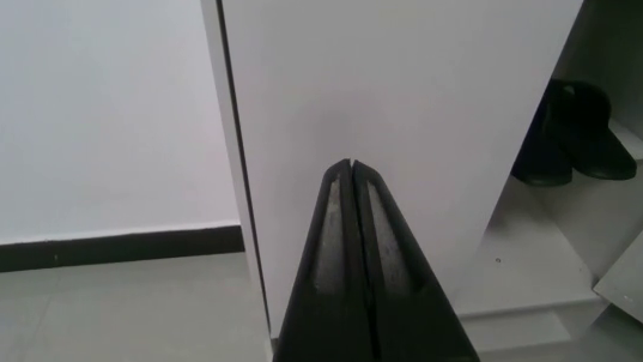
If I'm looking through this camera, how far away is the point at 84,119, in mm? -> Depth: 514 mm.
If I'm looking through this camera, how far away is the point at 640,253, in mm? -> It's about 438 mm away.
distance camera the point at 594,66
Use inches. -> Depth: 19.9 in.
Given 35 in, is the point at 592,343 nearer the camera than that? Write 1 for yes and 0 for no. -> 1
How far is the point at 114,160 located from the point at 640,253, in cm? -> Roughly 67.5 cm.
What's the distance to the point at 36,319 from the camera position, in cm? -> About 60.5 cm.
